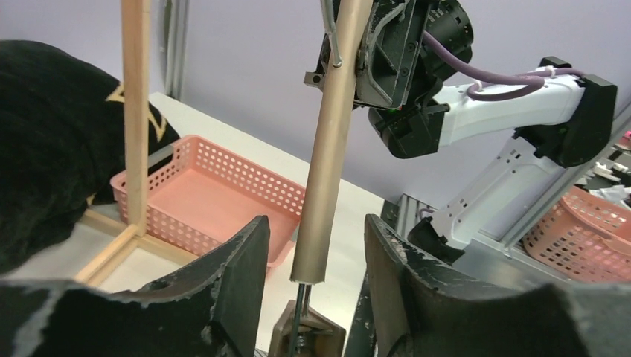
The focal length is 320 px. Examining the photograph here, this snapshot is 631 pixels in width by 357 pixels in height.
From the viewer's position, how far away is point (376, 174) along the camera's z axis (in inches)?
35.12

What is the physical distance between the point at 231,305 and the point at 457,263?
738 millimetres

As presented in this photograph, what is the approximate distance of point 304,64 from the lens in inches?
31.76

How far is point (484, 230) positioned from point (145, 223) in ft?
2.65

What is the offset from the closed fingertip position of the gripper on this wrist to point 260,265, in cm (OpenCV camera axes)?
(-2.2, 1.6, -2.0)

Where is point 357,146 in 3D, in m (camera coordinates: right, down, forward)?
(0.100, -0.088, 0.869)

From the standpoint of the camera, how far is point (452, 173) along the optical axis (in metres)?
0.83

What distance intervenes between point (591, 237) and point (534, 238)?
116mm

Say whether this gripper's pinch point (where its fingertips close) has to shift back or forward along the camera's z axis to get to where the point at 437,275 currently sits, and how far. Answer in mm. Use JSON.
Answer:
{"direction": "back", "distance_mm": 69}

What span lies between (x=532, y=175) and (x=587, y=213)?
2.110 ft

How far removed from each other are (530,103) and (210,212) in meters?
0.54

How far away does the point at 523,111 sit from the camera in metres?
0.38

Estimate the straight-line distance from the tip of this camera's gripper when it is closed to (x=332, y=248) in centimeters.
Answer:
51.6

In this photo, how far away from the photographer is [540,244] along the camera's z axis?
2.688 feet

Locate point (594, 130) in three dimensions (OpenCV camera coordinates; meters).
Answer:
(0.347, -0.062, 0.403)

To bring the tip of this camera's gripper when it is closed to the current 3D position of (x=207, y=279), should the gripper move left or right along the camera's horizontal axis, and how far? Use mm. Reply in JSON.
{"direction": "left", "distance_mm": 26}

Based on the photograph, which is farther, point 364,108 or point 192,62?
point 192,62

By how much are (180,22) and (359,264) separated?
75.7cm

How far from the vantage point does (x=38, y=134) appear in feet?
1.33

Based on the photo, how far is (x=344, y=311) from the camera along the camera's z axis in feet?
1.79

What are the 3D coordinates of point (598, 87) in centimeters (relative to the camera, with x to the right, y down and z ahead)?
(32.4, -10.7, 37.1)

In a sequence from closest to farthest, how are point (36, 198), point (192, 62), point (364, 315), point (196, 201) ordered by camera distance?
point (36, 198), point (364, 315), point (196, 201), point (192, 62)

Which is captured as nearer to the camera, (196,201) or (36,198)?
(36,198)

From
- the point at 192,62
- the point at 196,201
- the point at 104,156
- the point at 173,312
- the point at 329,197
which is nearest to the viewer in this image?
the point at 173,312

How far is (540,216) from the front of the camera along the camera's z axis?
787 mm

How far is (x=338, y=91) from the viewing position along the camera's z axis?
0.17 metres

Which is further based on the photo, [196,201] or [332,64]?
[196,201]
